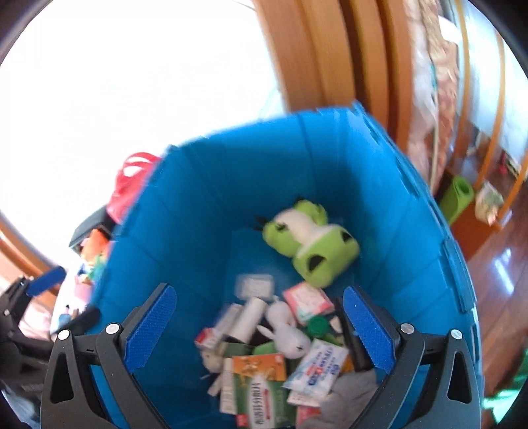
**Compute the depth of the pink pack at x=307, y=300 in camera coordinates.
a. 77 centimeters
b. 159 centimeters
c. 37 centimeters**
c. 37 centimeters

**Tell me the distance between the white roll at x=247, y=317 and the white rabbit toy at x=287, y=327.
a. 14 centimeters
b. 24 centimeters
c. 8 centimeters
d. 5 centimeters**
c. 8 centimeters

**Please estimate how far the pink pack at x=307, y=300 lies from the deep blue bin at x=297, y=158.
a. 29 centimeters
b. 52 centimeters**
a. 29 centimeters

